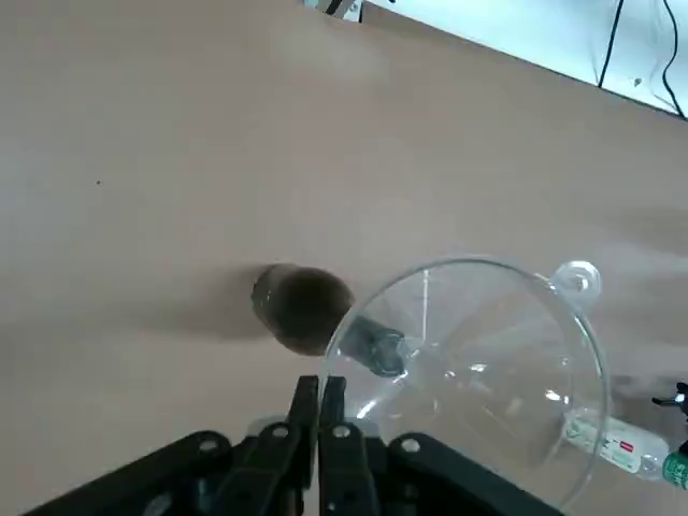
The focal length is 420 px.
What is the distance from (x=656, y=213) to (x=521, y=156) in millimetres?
322

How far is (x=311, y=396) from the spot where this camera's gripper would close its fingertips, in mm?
23

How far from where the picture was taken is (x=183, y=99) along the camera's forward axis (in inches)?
18.79

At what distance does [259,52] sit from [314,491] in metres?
0.483

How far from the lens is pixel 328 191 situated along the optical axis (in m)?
0.541

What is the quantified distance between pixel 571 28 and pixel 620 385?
61.6 cm

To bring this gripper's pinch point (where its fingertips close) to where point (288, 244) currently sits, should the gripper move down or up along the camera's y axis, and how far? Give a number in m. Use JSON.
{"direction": "up", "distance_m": 0.075}

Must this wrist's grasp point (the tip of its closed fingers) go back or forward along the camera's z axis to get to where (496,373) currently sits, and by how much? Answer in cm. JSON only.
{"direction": "forward", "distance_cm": 2.0}

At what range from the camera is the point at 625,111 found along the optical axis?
721 millimetres

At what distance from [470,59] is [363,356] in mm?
586

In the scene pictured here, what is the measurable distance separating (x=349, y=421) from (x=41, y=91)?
500mm

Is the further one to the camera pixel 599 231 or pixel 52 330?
pixel 599 231

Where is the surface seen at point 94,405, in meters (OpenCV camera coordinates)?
(-0.278, 0.157, 0.457)

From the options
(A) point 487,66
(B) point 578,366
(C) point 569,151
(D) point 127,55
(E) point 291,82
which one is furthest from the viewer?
(C) point 569,151

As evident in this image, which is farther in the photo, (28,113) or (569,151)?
(569,151)

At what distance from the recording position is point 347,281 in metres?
0.556

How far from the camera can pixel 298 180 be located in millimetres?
527

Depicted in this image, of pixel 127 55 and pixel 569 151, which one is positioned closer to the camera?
pixel 127 55

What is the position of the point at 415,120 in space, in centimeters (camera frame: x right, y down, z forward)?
(9.7, -20.0, 58.1)

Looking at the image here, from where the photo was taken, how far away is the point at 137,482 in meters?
0.089

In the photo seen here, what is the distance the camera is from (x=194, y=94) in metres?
0.481

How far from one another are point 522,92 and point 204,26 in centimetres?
46.9

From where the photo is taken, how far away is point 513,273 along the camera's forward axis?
170mm

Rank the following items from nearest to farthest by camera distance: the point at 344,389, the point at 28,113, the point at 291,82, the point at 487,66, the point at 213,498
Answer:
the point at 213,498, the point at 344,389, the point at 28,113, the point at 291,82, the point at 487,66

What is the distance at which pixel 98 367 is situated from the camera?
0.457 metres

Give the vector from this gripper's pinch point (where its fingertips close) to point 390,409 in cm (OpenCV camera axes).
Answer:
(2.6, 0.8, 1.1)

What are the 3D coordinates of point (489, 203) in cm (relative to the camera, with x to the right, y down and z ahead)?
(21.7, -9.1, 62.9)
